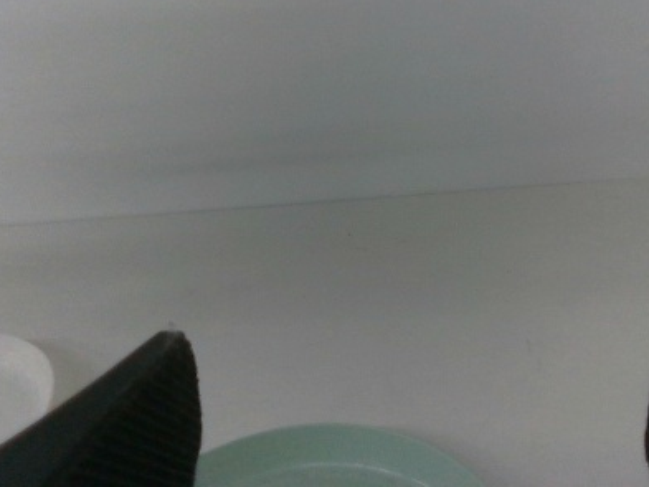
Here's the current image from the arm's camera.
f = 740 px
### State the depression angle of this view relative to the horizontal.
approx. 26°

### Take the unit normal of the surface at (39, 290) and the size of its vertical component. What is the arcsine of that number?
approx. 90°

